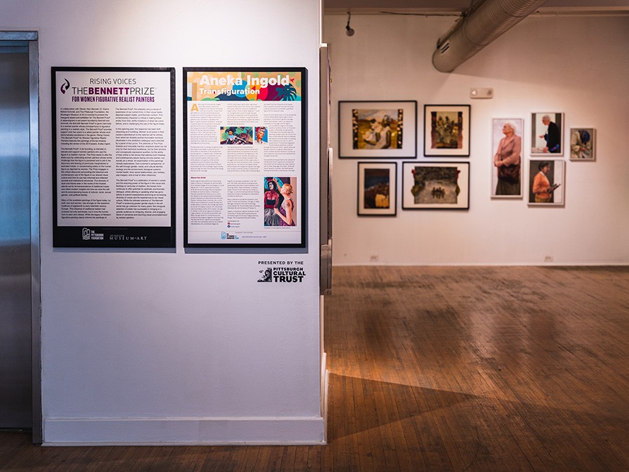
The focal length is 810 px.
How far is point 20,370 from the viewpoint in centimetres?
488

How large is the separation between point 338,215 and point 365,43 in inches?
111

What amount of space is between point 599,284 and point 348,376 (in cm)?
612

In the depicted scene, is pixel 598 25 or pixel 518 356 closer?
pixel 518 356

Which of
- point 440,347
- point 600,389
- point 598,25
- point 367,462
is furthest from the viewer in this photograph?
point 598,25

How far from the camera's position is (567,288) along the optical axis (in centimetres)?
1082

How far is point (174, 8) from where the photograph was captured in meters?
4.51

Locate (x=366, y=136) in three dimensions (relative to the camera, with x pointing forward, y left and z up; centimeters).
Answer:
(1318, -84, 163)

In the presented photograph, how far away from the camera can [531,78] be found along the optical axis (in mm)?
13099

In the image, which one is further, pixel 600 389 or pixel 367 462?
pixel 600 389

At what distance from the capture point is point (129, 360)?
4.66m

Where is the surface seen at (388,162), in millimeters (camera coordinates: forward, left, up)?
(13192, -1201, 1201)

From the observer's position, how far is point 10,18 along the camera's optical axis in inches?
178

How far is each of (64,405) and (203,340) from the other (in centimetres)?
90

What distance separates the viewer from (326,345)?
739 centimetres

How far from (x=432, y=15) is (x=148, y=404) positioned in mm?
9985

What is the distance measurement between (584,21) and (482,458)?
10325 millimetres

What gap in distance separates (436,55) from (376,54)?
98 centimetres

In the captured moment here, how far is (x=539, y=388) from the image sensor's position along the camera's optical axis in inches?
234

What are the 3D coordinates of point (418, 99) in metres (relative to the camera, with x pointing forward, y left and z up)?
(13.13, -1.69, 2.22)

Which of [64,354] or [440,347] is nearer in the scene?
[64,354]

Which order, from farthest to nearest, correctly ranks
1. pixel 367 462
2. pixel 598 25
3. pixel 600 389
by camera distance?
pixel 598 25
pixel 600 389
pixel 367 462

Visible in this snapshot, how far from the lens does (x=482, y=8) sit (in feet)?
30.4
